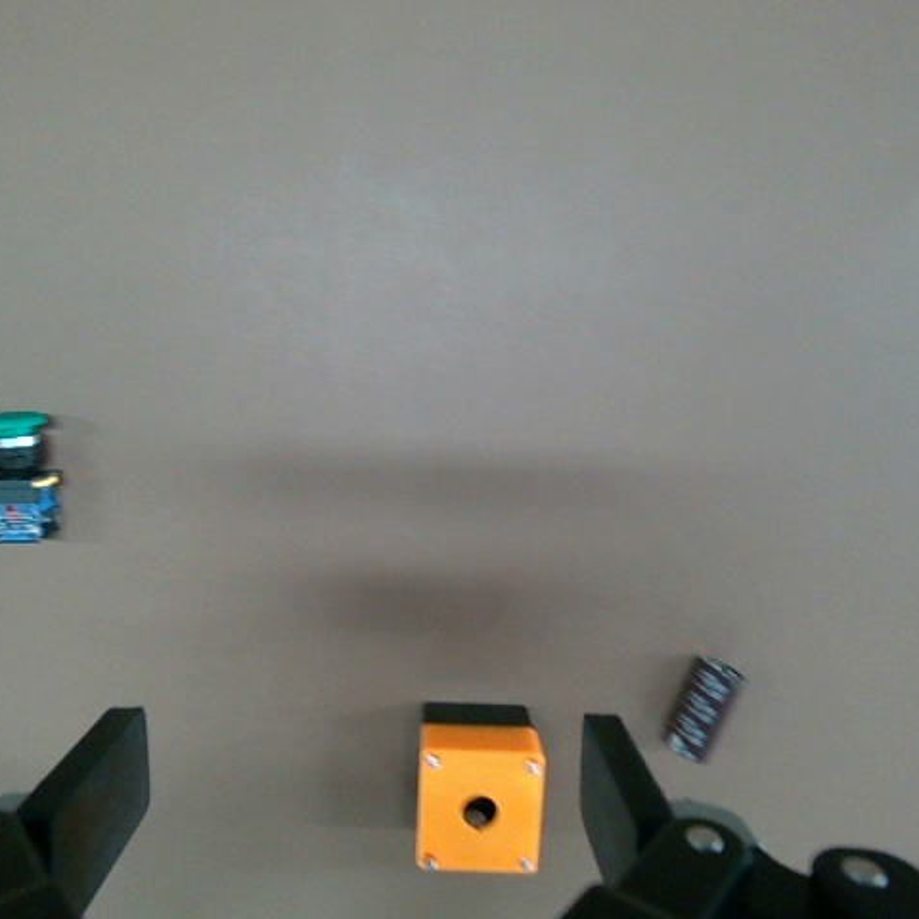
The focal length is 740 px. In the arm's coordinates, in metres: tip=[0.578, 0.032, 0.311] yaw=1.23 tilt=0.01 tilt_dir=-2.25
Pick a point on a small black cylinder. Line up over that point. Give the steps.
Small black cylinder: at (701, 707)
Spot straight below the gripper: (403, 501)
Gap right in the picture ≈ 0.188 m
Gap up in the picture ≈ -0.133 m
Picture right, in the arm's axes = (cos(yaw), sin(yaw)) = (cos(1.23), sin(1.23)) = (0.334, 0.942)
Picture up, in the arm's axes = (-sin(yaw), cos(yaw)) = (-0.942, 0.334)
Move = gap right × picture right + gap up × picture up = 0.188 × (0.334, 0.942) + (-0.133) × (-0.942, 0.334) = (0.188, 0.133) m
Goal = tip + move = (0.578, 0.032) + (0.188, 0.133) = (0.766, 0.165) m
Length of the move = √(0.188² + 0.133²) = 0.230 m
Lined up before the move (within 0.02 m)? 0.230 ≥ 0.02, so no
